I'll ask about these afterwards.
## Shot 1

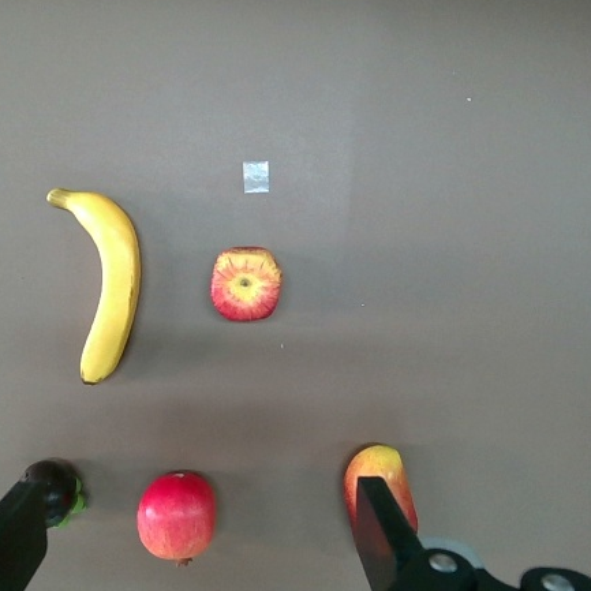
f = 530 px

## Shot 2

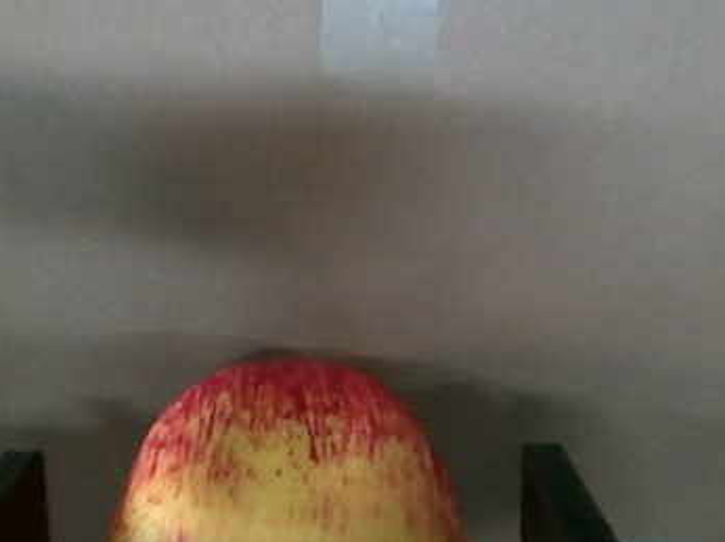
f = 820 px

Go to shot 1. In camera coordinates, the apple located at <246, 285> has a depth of 0.461 m.
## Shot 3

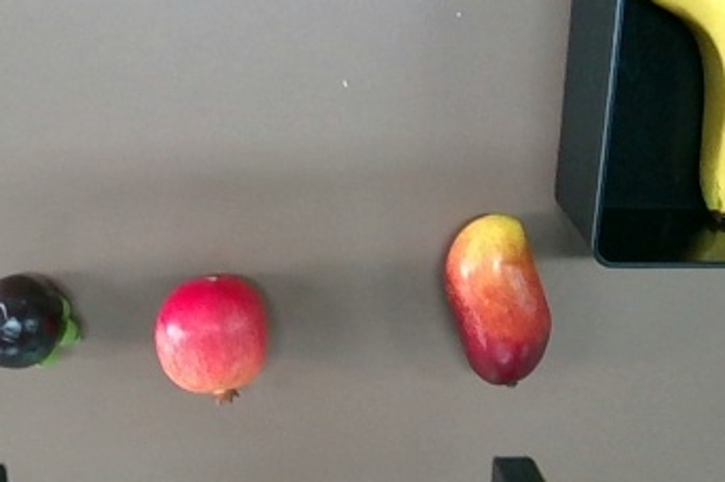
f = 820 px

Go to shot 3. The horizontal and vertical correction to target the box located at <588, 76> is 0.186 m right and 0.089 m up.
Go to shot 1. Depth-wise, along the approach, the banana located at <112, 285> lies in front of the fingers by 0.329 m.
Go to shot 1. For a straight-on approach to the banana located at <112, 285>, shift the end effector 0.106 m left and 0.038 m up.
